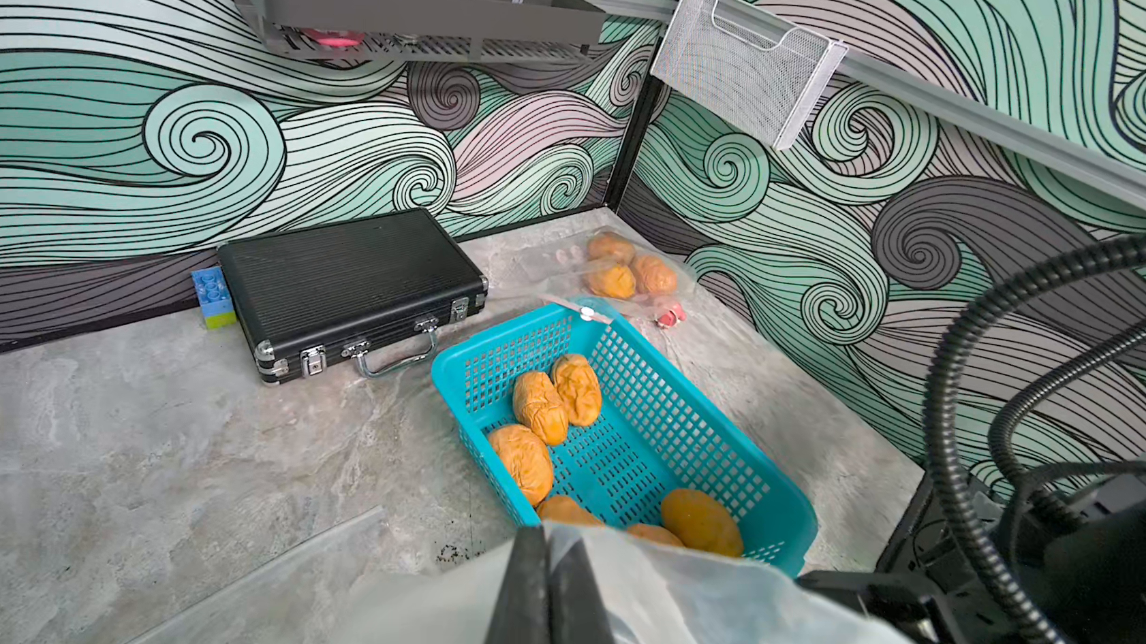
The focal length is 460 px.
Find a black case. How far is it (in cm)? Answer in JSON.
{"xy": [345, 288], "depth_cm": 58.3}
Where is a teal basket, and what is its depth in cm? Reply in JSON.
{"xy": [663, 442], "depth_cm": 56.6}
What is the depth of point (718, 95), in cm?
76.0
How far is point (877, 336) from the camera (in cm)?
74.5
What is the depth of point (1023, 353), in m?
0.62
